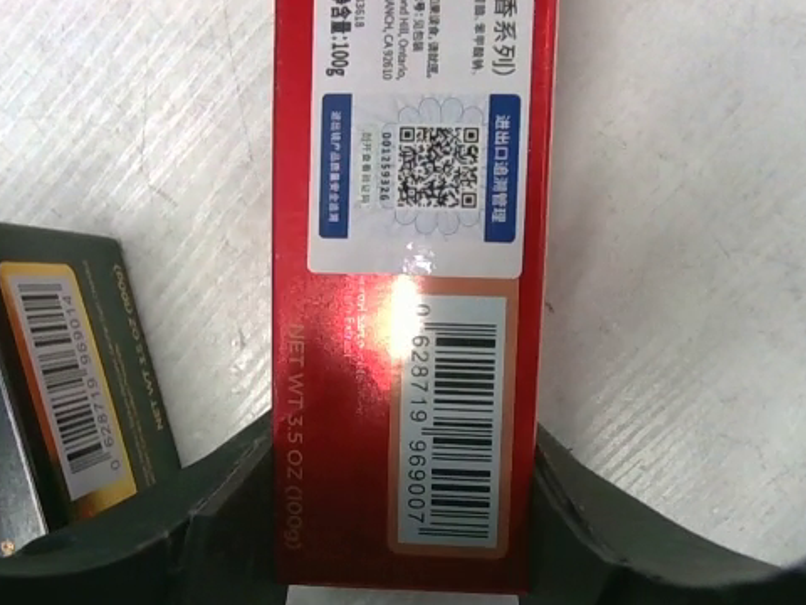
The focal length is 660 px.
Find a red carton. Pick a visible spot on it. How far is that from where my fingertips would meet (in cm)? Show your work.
Where the fingertips would meet: at (405, 426), depth ≈ 14.9 cm
Red carton: at (415, 44), depth ≈ 10.6 cm
Ahead = object depth - fingertip depth = 10.6 - 14.9 = -4.3 cm
Right of the fingertips ≈ 0.3 cm
Down from the fingertips ≈ -6.7 cm
Straight-line distance = sqrt(ahead^2 + right^2 + down^2) = sqrt((-4.3)^2 + 0.3^2 + (-6.7)^2) = 8.0 cm
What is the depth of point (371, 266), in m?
0.110
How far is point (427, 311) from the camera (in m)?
0.110
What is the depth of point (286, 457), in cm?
11.5
